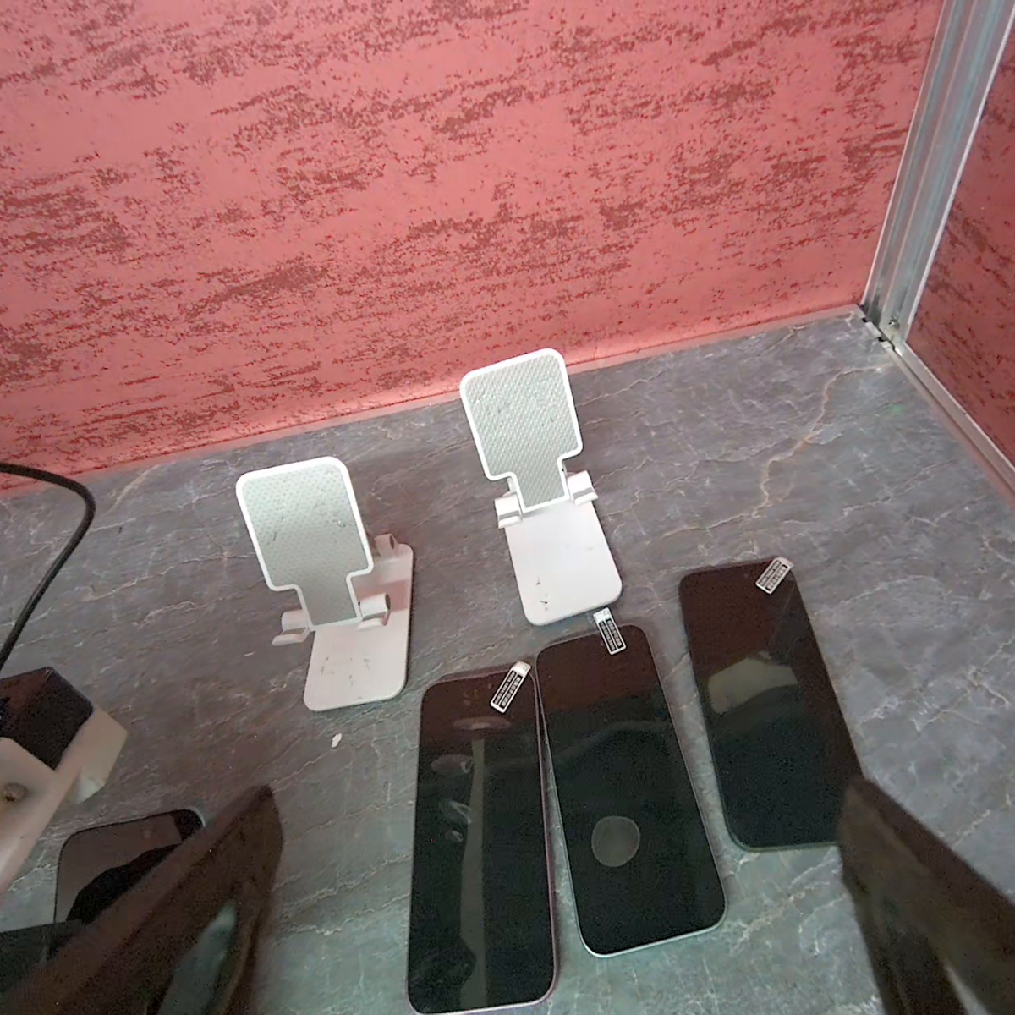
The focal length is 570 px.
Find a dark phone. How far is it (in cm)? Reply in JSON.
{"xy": [647, 886], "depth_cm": 27.3}
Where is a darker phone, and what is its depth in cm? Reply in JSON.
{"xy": [484, 893], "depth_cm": 28.1}
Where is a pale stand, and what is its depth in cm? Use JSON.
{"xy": [298, 502], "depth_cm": 32.9}
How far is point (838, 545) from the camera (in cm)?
37.5
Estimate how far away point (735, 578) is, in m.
0.364
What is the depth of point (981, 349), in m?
0.459
